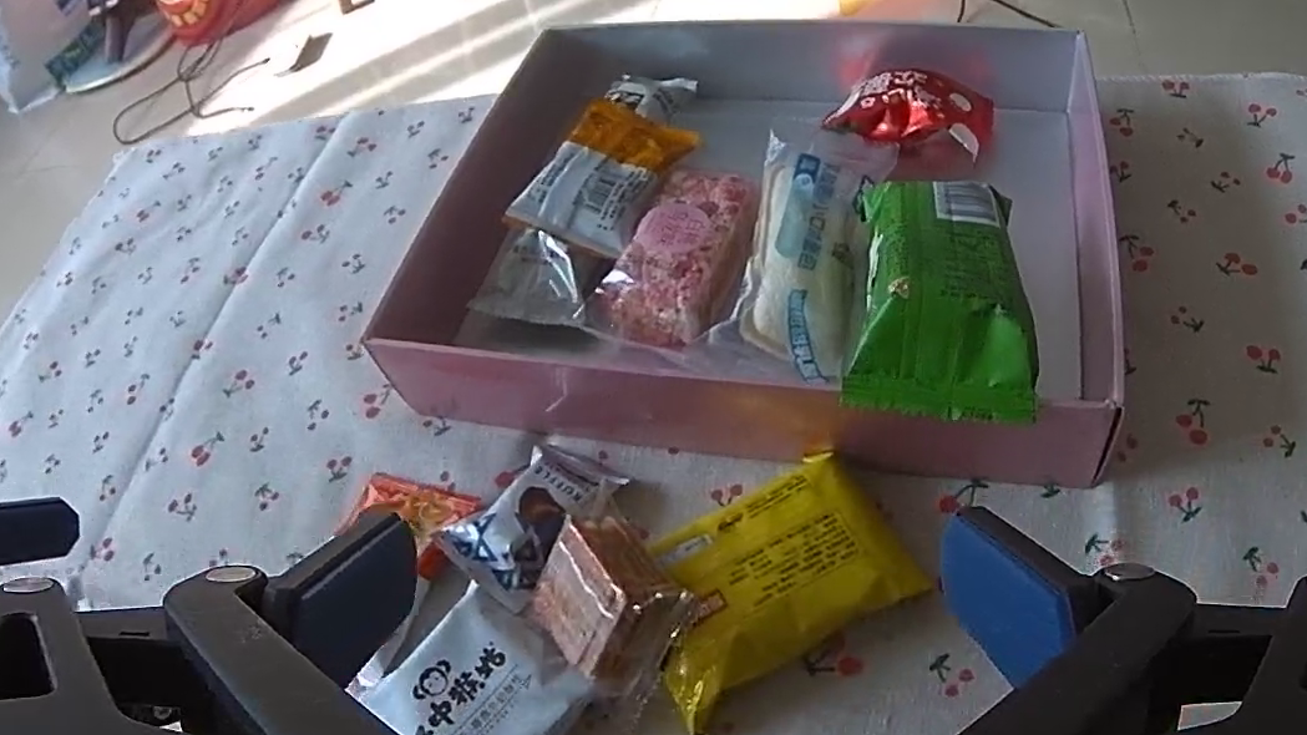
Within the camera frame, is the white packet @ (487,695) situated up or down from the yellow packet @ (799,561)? Down.
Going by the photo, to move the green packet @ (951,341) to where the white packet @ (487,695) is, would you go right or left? Left.
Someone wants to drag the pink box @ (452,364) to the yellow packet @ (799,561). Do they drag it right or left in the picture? Right.
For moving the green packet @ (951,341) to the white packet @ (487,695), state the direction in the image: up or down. Down.
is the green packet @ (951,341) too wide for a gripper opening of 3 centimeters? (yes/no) Yes.
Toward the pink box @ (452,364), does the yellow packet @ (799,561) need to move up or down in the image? Up.
